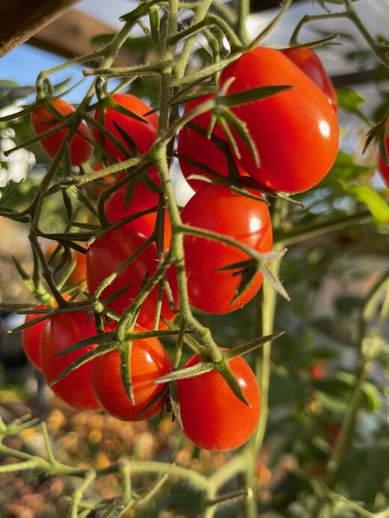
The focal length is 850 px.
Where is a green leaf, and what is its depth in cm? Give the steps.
Position in the image: (369, 201)
Edges: (342, 185), (388, 217)
Apparent size = sqrt((388 - 342)^2 + (217 - 185)^2) = 56 px
Physical size ≈ 2.3 cm
Distance from the camera = focal length * physical size / apparent size = 850 * 2.3 / 56 = 34.9 cm
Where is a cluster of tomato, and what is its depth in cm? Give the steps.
Position in the image: (209, 259)
Edges: (110, 412), (274, 50)
Apparent size = sqrt((274 - 110)^2 + (412 - 50)^2) = 397 px
Physical size ≈ 11.1 cm
Distance from the camera = focal length * physical size / apparent size = 850 * 11.1 / 397 = 23.8 cm
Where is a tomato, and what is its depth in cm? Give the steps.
Position in the image: (283, 122)
Edges: (254, 48), (310, 187)
Apparent size = sqrt((310 - 254)^2 + (187 - 48)^2) = 150 px
Physical size ≈ 4.0 cm
Distance from the camera = focal length * physical size / apparent size = 850 * 4.0 / 150 = 22.7 cm
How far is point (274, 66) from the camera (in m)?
0.227
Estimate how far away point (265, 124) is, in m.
0.225
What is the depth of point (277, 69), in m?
0.227
